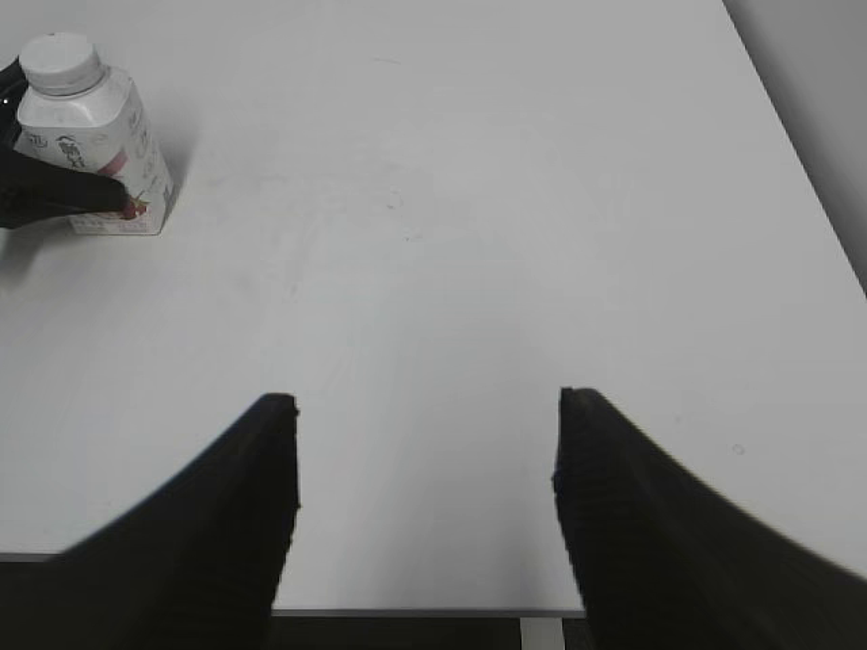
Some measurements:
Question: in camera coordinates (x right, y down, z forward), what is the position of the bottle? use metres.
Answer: (-0.195, -0.099, 0.370)

